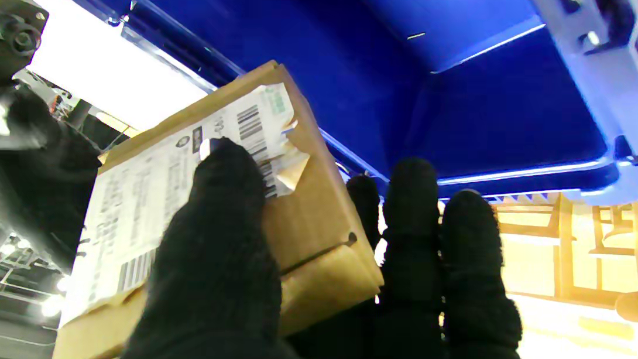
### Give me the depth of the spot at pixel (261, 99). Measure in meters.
0.131 m

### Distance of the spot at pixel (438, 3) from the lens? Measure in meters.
0.269 m

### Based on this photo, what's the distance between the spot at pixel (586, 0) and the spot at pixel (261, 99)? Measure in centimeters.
11.1 cm

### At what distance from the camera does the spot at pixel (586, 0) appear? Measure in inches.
3.8 in

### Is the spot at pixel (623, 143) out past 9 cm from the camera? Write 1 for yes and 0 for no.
1

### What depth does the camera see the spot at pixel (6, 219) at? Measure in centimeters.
17.0 cm

